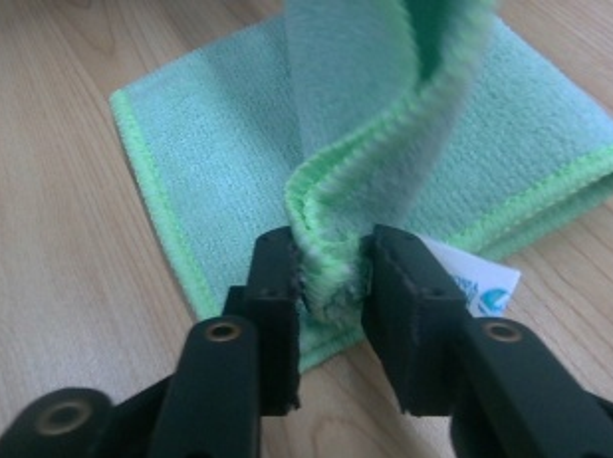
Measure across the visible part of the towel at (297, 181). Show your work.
True size ≈ 13.3 cm
Endpoints: (167, 254), (532, 52)
Apparent size = √((532 - 167)² + (254 - 52)²) = 417 px
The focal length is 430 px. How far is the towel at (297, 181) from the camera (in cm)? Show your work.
Depth = focal length × true size / apparent size = 430 × 13.3 / 417 = 13.7 cm
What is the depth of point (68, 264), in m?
0.14
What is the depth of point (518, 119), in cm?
13.0
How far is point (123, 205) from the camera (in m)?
0.15
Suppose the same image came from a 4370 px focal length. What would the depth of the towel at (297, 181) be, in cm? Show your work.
Depth = focal length × true size / apparent size = 4370 × 13.3 / 417 = 139.4 cm
